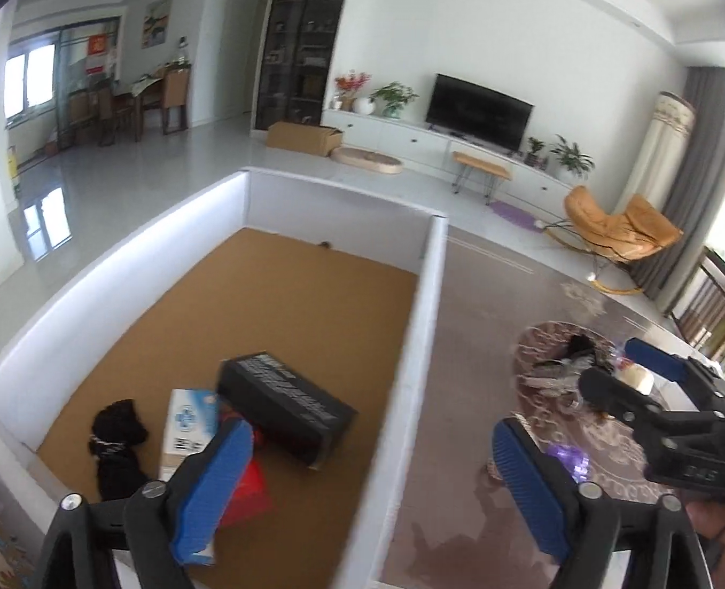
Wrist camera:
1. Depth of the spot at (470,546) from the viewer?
0.19 m
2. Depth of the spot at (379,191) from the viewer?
2.19 m
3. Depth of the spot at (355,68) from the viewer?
2.55 m
